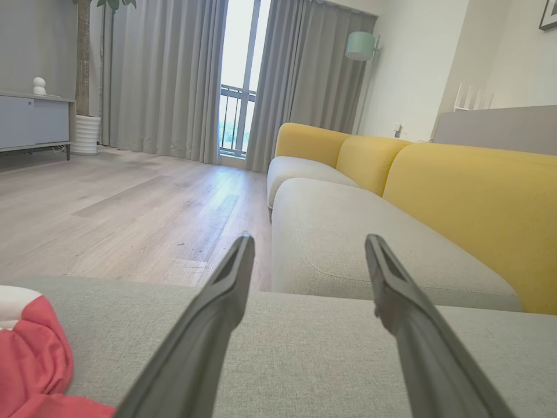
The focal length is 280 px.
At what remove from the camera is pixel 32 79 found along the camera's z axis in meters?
2.457

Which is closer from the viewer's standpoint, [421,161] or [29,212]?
[421,161]

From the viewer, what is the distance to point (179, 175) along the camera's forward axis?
2.775 metres

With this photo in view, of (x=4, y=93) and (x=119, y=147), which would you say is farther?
(x=119, y=147)

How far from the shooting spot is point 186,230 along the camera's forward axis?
151.4 cm

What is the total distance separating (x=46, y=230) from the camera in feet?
4.182

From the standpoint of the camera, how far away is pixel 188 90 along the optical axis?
347.2cm

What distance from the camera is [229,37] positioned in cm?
349.0

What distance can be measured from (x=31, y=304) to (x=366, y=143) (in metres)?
2.074

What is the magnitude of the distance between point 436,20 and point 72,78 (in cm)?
324.0

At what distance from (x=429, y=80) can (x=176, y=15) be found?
2.856m

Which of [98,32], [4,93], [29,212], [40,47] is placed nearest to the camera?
[29,212]

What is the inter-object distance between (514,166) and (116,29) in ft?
12.978

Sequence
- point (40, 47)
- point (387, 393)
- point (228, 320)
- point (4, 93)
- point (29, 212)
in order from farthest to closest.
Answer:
point (40, 47)
point (4, 93)
point (29, 212)
point (387, 393)
point (228, 320)

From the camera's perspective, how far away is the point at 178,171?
2.920 meters

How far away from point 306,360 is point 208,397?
233 mm

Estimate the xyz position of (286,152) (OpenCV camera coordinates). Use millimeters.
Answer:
(84, -551, 2836)

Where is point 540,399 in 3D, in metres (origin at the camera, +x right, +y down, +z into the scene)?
(0.261, 0.191, 0.239)

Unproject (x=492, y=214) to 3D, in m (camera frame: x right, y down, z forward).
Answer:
(0.655, 0.015, 0.797)

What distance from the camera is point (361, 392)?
0.235m

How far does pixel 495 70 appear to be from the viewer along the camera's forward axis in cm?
160.7

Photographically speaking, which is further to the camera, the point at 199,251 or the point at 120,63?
the point at 120,63

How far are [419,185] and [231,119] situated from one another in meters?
2.951
